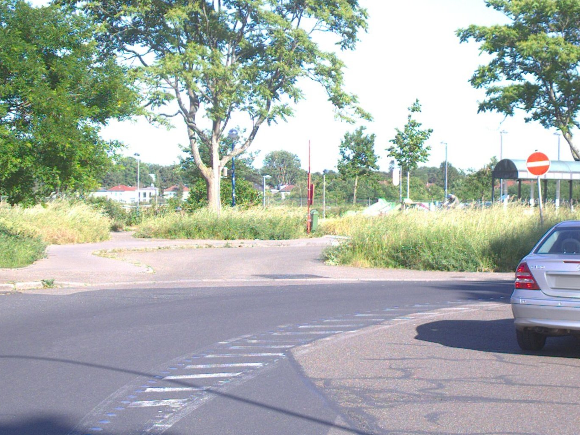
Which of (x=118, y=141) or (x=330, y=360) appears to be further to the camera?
(x=118, y=141)

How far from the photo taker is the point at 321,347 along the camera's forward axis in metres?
15.4

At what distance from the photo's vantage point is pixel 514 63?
69.5 m

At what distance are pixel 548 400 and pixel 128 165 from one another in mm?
22114

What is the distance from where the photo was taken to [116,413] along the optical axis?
1037 cm

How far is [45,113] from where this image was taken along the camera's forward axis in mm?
31317

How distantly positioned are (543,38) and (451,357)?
4888cm

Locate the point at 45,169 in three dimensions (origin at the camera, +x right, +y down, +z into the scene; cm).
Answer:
(-531, -103, 3165)

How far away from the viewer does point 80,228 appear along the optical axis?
45234 millimetres

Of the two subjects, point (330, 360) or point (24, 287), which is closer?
point (330, 360)

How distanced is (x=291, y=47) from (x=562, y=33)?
15.5 m

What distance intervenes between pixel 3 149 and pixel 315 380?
19072 mm

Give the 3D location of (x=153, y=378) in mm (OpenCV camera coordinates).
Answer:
(-1176, 1375, 12532)

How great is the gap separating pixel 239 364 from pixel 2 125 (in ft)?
56.2

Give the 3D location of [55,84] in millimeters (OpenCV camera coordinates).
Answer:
(-4889, -2750, 30394)

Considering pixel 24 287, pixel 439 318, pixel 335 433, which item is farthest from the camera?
pixel 24 287

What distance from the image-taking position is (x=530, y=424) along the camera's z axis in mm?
10390

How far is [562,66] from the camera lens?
6406 cm

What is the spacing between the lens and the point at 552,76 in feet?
217

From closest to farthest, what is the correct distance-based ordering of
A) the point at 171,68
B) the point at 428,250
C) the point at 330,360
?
the point at 330,360 → the point at 428,250 → the point at 171,68

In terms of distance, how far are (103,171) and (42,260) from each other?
9.36 feet

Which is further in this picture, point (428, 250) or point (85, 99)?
point (428, 250)

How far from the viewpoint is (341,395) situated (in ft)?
39.2
